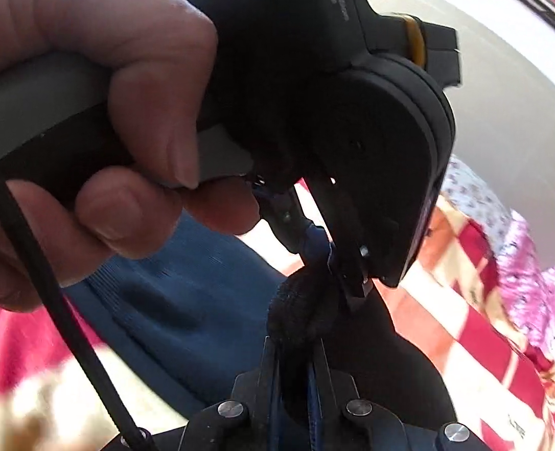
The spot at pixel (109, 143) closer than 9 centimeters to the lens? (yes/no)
yes
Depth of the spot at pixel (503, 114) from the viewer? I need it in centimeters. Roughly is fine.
117 centimeters
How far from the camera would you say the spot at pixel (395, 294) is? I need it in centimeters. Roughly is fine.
40 centimeters
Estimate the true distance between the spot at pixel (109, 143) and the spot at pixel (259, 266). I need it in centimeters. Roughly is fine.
19 centimeters
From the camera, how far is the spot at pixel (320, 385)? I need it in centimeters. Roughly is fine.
8 centimeters
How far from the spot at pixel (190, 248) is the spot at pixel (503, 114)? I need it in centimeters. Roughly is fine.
159 centimeters
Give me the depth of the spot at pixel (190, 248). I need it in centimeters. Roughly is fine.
22 centimeters
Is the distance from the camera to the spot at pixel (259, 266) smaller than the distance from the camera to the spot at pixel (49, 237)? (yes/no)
no
